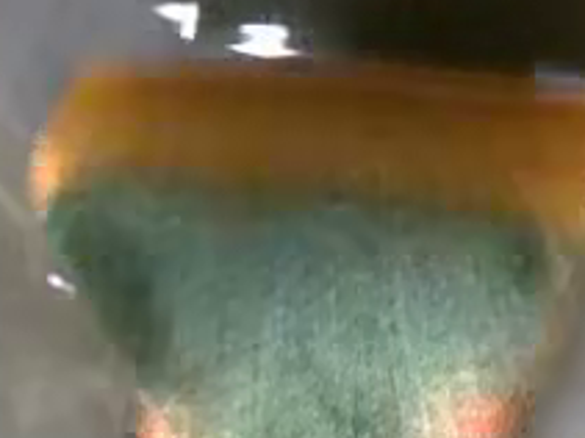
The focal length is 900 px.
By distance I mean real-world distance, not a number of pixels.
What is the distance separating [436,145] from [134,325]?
35 millimetres

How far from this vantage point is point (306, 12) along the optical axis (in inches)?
3.80

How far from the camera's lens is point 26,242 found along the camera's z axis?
0.118 m

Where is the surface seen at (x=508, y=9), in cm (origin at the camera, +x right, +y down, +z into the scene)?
(2.3, -2.2, 9.4)

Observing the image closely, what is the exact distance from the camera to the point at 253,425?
0.309ft

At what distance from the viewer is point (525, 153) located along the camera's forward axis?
0.083 metres

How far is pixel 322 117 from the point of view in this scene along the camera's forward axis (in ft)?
0.276

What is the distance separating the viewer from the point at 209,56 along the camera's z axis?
0.101 meters

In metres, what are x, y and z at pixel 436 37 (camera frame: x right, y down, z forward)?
(0.016, -0.019, 0.096)

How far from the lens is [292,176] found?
8.4 cm

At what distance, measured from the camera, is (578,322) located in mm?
112

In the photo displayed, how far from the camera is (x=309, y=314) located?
0.089 meters

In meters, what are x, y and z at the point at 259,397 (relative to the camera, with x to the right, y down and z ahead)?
(-0.003, 0.018, 0.093)
